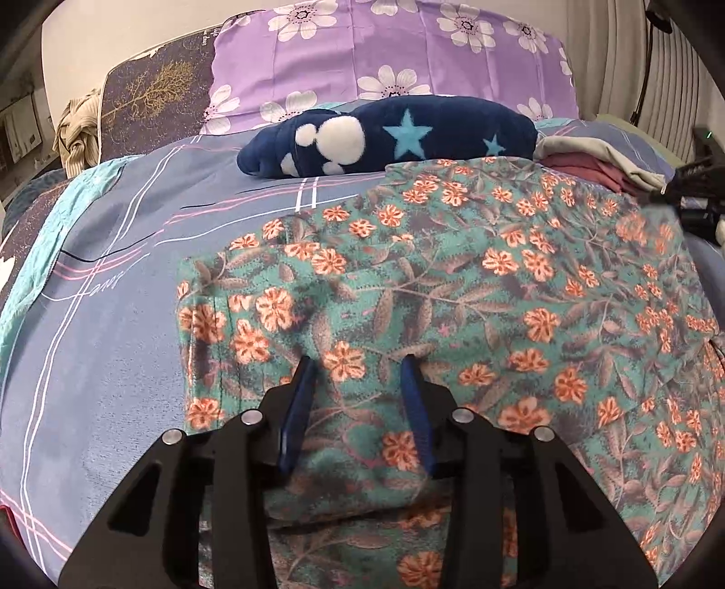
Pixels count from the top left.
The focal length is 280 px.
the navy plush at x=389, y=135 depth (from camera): 0.27 m.
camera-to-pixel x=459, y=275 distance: 0.14 m.
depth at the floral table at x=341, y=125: No floral table in view.
